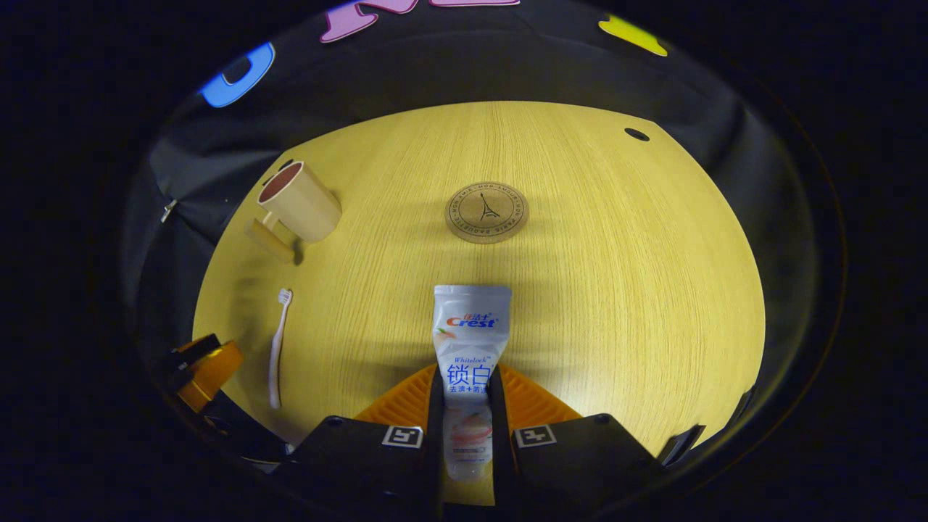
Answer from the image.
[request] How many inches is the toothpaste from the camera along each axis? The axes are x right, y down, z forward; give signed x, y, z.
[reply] (0.2, 1.0, 5.3)
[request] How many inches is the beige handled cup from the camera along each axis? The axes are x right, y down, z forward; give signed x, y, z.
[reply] (-7.7, -3.4, 8.3)
